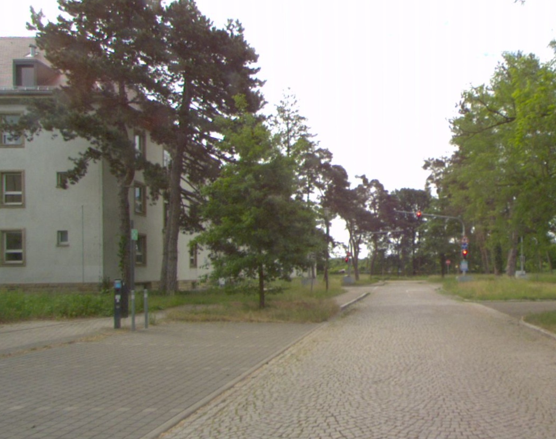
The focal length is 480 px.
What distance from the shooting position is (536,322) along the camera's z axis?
1246 cm

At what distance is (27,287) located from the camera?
1290 inches

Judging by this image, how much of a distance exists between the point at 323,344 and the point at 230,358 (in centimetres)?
235

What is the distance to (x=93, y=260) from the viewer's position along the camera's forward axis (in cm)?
3208

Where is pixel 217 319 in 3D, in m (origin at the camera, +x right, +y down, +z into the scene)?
(-1.71, 3.33, 16.72)

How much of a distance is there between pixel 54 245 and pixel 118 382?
26.2m

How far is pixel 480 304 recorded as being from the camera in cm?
2232

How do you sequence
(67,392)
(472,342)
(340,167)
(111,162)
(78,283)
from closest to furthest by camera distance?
(67,392) < (472,342) < (111,162) < (78,283) < (340,167)

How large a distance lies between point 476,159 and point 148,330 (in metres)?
11.5

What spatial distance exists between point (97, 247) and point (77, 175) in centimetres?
427

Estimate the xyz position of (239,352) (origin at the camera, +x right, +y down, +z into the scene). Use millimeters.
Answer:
(-705, 2965, 11100)

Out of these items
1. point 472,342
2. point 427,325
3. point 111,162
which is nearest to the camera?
point 472,342

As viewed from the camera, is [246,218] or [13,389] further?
[246,218]

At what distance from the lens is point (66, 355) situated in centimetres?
1134

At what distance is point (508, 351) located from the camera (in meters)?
9.02

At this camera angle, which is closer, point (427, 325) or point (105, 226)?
point (427, 325)

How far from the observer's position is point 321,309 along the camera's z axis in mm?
17092

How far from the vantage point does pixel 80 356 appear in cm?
1119

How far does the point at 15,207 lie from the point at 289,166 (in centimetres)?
2072

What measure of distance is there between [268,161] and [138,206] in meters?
17.3

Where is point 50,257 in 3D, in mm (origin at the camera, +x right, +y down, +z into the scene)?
(-12385, 2431, 32736)

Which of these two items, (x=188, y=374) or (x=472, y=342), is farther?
(x=472, y=342)

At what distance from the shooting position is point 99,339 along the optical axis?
1345 centimetres
